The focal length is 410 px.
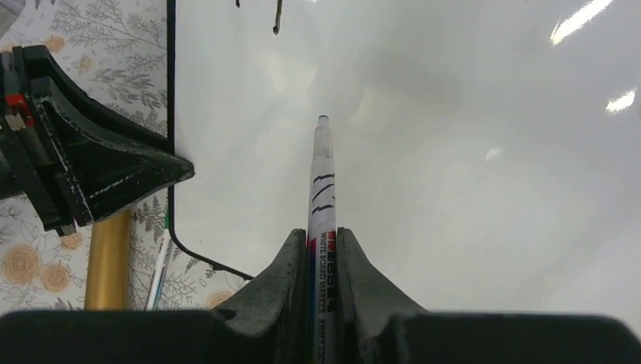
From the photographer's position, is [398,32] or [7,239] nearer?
[398,32]

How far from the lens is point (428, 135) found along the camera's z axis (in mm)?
249

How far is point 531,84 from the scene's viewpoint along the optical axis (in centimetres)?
21.5

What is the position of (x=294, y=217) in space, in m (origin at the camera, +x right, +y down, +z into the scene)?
(-0.021, 0.028, 0.323)

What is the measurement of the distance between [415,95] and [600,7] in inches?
3.79

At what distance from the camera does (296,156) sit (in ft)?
0.954

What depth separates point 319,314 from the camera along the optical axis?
0.093 m

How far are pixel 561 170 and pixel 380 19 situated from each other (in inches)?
5.33

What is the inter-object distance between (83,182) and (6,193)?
0.135 ft

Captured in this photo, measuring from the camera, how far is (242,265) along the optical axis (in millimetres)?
379

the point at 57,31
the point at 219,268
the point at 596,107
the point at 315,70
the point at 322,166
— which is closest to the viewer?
the point at 322,166

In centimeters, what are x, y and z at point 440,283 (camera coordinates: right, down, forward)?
(9.2, 7.8, 31.1)

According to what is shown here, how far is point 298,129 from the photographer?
10.94 inches

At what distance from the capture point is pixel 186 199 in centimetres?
35.2

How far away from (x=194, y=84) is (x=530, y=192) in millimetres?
232

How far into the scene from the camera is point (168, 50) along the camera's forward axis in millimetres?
273

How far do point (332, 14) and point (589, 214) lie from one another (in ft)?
0.635

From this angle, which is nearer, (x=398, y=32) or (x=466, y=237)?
(x=398, y=32)

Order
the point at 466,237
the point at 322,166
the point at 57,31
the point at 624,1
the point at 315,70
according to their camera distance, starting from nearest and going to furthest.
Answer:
the point at 322,166 < the point at 624,1 < the point at 315,70 < the point at 466,237 < the point at 57,31

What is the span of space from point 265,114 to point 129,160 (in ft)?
0.325

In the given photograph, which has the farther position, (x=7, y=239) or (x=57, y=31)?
(x=57, y=31)

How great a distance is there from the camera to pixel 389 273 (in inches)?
12.66

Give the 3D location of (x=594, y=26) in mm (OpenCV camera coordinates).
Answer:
(132, -75, 194)
